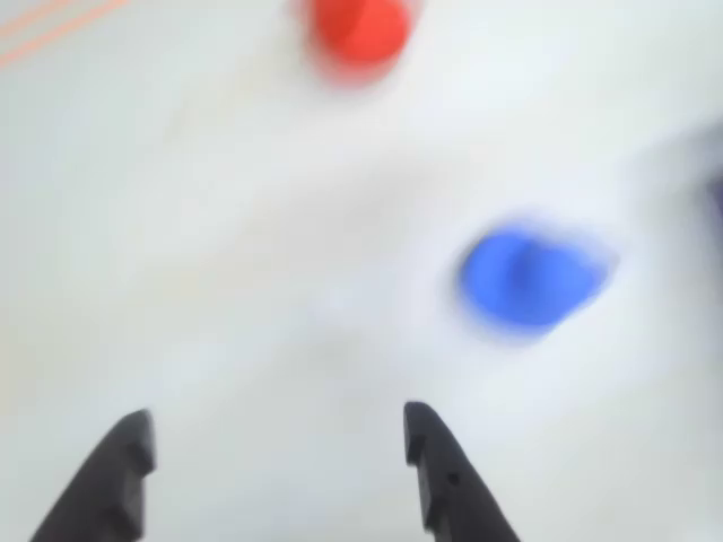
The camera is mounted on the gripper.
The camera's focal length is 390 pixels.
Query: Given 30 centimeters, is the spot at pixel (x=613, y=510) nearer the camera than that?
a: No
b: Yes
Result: b
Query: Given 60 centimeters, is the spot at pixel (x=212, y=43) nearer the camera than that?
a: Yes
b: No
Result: a
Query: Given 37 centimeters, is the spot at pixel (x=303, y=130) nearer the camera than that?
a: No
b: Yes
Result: b
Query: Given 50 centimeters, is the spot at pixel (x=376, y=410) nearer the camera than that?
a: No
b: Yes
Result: b
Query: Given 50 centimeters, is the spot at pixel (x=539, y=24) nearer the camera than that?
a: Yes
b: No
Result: a
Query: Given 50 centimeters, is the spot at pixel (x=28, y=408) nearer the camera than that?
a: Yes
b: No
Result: a
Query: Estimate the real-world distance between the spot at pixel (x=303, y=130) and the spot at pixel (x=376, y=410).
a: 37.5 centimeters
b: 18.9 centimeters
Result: b
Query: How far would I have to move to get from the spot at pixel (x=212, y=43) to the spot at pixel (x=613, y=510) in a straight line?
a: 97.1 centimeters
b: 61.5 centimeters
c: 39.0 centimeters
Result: c
